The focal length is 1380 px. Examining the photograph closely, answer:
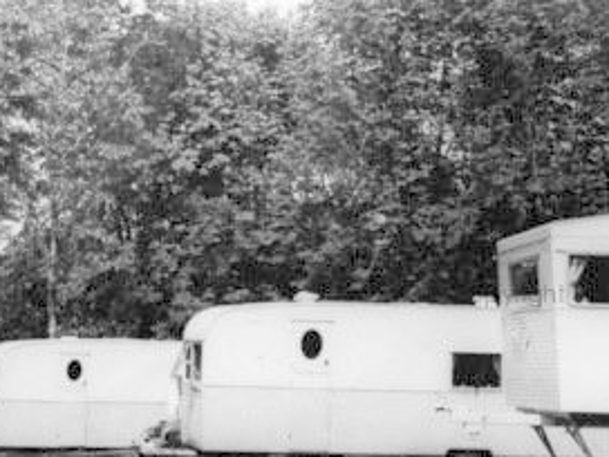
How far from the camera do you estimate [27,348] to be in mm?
29306

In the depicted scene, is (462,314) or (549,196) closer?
(462,314)

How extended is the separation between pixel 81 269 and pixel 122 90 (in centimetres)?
500

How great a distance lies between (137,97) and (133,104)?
0.28 meters

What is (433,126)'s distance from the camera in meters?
33.0

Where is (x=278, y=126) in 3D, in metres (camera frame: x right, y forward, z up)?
(-0.70, 37.38, 2.75)

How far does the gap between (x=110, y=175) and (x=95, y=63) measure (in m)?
3.21

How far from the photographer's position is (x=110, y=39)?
125ft

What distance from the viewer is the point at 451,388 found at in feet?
74.3

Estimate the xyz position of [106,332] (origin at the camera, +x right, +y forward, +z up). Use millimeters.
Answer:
(-5500, 37988, -2887)

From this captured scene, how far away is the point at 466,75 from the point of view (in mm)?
32758

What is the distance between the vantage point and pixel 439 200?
32.9m

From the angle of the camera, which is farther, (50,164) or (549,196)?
(50,164)

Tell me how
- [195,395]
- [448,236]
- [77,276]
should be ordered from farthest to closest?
[77,276] > [448,236] > [195,395]

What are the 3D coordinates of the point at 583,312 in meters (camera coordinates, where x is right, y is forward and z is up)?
(3.51, 17.42, -1.06)

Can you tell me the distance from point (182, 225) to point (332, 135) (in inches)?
241

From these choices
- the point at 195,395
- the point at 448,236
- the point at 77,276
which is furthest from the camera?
the point at 77,276

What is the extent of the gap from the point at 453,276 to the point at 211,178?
340 inches

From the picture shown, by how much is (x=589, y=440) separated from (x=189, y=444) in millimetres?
6589

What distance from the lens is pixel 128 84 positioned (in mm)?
37573

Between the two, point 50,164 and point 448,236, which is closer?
point 448,236

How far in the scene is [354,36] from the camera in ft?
110

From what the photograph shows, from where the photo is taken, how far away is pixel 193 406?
22627mm
